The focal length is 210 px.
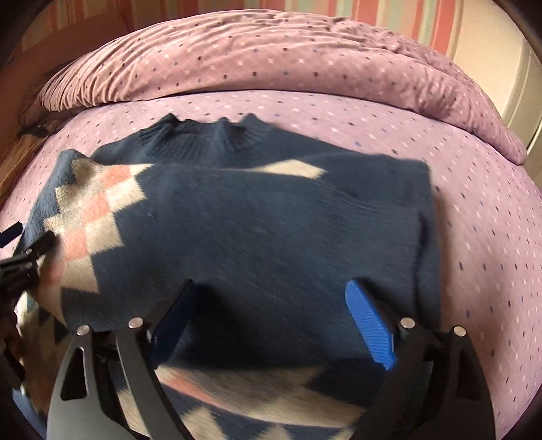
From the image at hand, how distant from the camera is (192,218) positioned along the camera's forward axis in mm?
131

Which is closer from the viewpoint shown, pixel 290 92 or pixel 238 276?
pixel 238 276

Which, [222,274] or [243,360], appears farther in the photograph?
[222,274]

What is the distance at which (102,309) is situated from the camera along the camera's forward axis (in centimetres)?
9.9

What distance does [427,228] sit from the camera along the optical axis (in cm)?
11.8

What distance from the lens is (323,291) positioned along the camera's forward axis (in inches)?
4.13

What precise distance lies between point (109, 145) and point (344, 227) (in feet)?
1.068

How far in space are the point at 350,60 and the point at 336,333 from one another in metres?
0.408

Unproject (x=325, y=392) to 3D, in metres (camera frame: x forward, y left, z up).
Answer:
(0.077, -0.027, -0.086)

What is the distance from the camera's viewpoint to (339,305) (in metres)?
0.103

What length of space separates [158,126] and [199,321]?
0.244m

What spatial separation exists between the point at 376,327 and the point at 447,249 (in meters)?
0.153

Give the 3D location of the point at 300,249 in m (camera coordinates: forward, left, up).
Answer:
(0.115, -0.016, -0.015)

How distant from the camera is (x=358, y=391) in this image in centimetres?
7.5

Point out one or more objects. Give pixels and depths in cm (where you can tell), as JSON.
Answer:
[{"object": "bed", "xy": [474, 237]}, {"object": "navy argyle sweater", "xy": [257, 217], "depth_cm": 12.7}]

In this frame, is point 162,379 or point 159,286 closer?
point 162,379

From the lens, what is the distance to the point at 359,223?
0.387ft

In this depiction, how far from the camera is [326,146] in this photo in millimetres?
199
